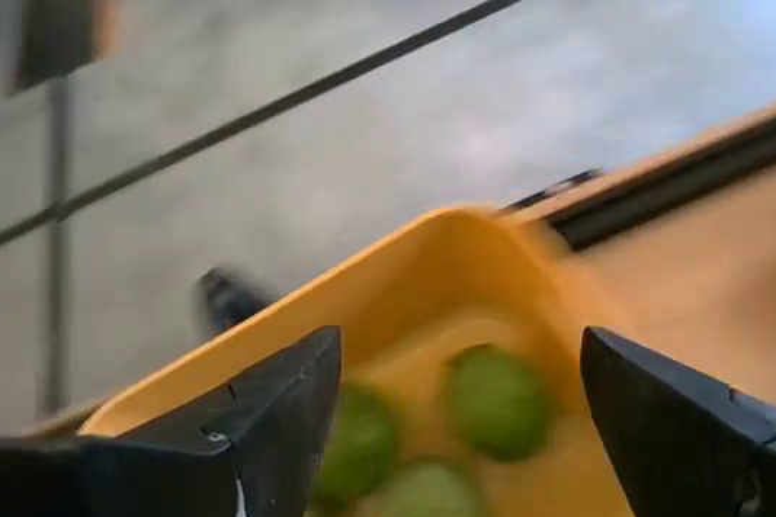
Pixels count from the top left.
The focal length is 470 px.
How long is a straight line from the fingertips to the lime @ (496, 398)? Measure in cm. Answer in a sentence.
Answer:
Distance is 9.3cm.
